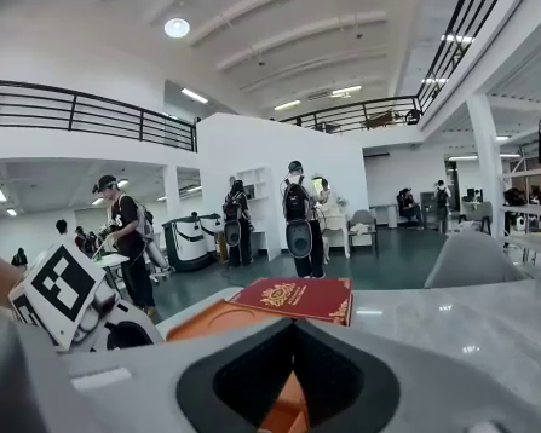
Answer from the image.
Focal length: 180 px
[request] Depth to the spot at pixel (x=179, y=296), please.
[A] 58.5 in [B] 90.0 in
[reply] [B]
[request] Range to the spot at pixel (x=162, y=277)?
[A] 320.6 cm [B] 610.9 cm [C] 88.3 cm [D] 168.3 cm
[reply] [A]
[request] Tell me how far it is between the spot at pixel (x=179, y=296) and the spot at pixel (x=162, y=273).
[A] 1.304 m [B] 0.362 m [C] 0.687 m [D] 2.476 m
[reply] [A]
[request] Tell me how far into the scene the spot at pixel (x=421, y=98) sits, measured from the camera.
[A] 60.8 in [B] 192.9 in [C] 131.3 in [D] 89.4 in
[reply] [C]
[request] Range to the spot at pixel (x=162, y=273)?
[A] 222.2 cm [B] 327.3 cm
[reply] [B]
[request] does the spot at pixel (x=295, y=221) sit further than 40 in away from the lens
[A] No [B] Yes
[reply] [B]
